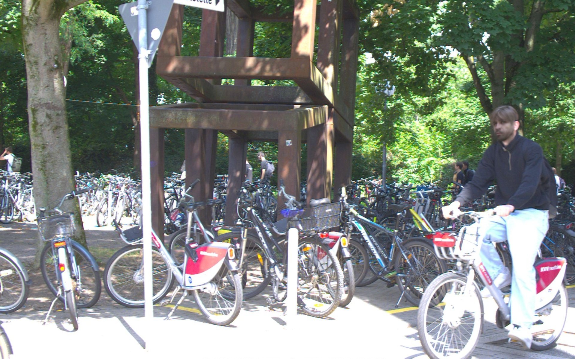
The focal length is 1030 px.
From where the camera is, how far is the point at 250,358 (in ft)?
24.3

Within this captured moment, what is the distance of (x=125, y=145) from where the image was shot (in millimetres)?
44777

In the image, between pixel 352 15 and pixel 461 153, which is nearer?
pixel 352 15

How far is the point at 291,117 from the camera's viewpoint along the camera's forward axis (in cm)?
1361

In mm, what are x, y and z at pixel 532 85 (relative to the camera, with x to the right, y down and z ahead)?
(3457, -1260, 14340)

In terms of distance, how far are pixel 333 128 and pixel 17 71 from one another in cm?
3203

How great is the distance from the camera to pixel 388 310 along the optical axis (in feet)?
32.1

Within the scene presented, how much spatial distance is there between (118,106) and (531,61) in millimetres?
32043

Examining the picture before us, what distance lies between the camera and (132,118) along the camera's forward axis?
4151cm

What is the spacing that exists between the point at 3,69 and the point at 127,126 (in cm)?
542

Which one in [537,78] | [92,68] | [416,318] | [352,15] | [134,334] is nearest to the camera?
[134,334]

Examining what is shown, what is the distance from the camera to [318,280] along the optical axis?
909 centimetres

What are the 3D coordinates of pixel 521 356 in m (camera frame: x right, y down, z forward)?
(1.80, 1.37, 7.83)

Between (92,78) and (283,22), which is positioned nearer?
(283,22)

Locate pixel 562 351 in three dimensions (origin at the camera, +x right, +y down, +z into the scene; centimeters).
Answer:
(216, 136, 803)

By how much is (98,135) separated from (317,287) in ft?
123

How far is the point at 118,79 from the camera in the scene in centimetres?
4133

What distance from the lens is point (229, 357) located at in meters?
7.46

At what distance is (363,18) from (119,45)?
20.8 metres

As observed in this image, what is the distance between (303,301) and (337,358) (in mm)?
1679

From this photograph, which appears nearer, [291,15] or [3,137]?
[291,15]

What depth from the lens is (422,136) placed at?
131 feet

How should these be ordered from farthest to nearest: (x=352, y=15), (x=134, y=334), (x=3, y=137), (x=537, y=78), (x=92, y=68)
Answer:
1. (x=3, y=137)
2. (x=92, y=68)
3. (x=352, y=15)
4. (x=537, y=78)
5. (x=134, y=334)
